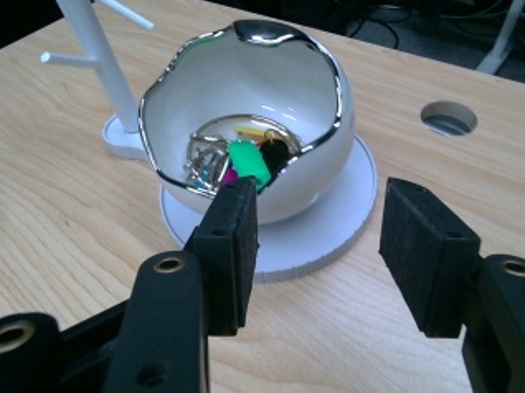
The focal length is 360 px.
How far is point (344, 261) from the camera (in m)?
0.245
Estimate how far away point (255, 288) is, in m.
0.237
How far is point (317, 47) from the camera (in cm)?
21.5
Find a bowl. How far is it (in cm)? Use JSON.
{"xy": [246, 113], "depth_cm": 28.7}
